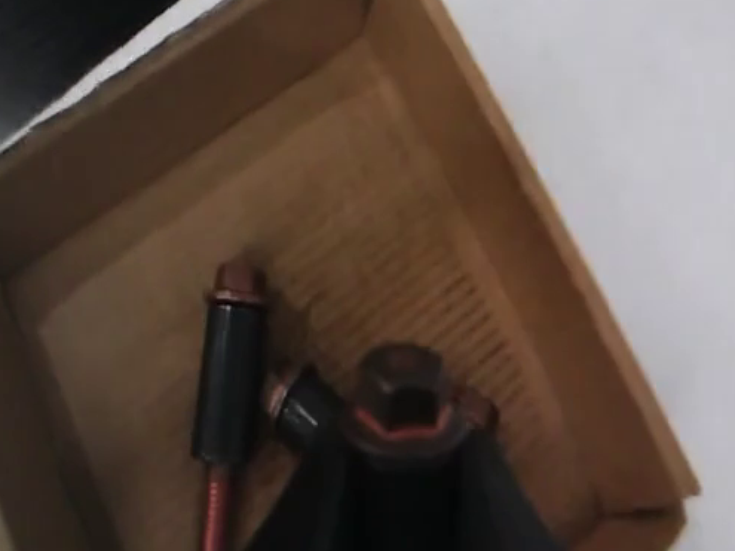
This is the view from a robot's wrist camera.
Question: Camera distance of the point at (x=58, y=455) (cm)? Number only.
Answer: 21.3

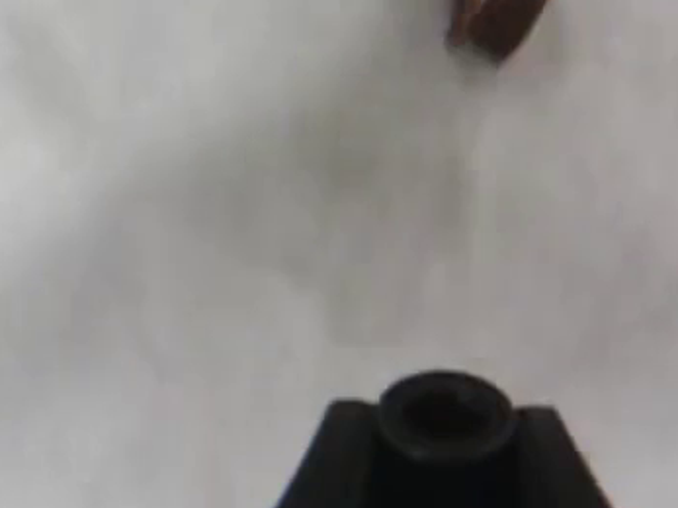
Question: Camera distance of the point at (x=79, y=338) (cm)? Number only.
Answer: 17.3

